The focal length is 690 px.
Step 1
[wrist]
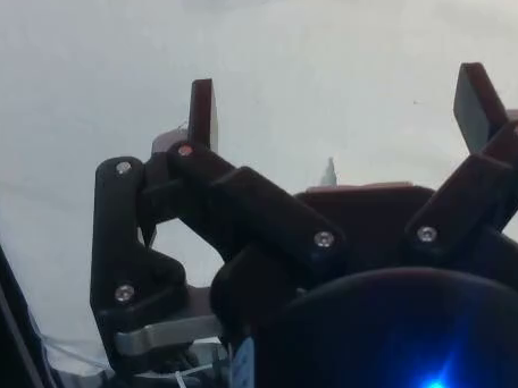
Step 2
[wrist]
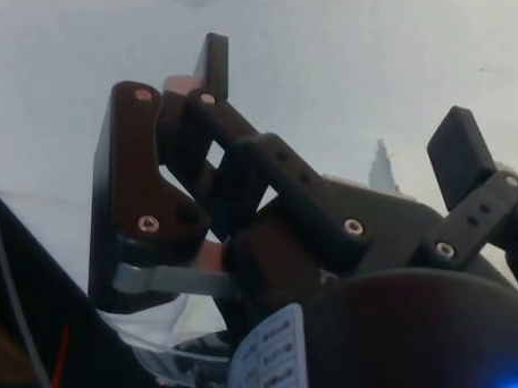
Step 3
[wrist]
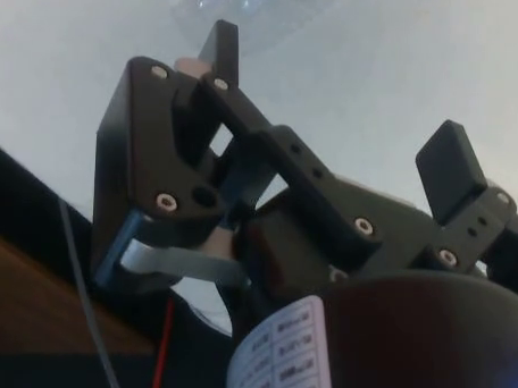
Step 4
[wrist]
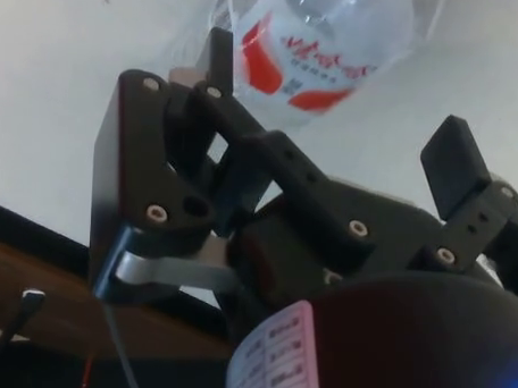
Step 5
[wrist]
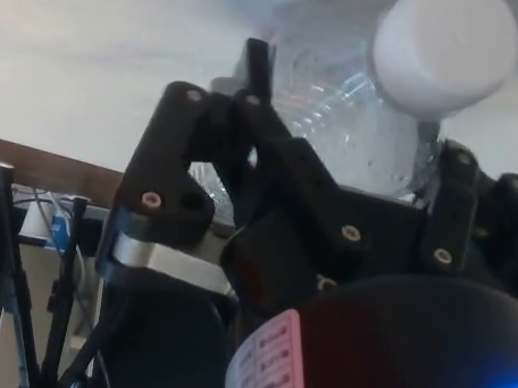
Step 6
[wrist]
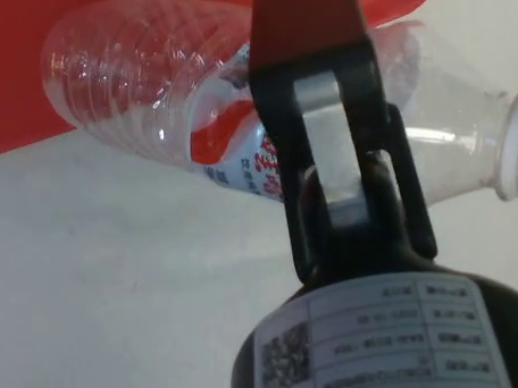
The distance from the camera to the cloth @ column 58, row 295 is 56.3 centimeters.
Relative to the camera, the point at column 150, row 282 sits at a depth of 57.1 centimeters.
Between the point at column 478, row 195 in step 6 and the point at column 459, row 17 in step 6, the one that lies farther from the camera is the point at column 478, row 195 in step 6.
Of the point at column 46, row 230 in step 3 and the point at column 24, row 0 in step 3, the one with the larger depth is the point at column 46, row 230 in step 3.
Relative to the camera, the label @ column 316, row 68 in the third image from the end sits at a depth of 25.7 centimeters.
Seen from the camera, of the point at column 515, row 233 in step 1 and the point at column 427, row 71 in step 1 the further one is the point at column 515, row 233 in step 1.
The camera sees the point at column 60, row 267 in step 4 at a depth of 88.7 centimeters.
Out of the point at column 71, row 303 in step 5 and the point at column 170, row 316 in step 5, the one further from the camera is the point at column 170, row 316 in step 5.
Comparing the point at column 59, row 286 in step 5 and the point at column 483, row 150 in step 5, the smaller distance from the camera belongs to the point at column 483, row 150 in step 5.
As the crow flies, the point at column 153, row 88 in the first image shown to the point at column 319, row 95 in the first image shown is 15.6 centimeters.
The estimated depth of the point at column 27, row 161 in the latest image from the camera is 46.9 centimeters.
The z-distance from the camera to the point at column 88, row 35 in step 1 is 59.9 centimeters.
